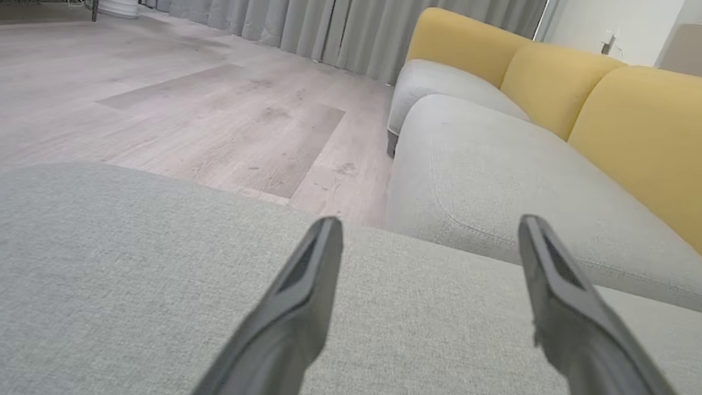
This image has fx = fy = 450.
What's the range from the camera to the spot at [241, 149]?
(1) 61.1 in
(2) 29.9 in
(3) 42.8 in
1
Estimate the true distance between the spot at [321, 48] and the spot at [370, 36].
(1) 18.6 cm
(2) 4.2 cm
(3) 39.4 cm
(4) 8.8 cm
3
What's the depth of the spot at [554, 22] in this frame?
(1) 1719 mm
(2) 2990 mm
2
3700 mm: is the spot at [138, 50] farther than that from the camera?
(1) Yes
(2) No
2
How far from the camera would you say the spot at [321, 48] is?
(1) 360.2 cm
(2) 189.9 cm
1
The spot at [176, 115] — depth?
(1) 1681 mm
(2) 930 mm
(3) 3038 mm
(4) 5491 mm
1
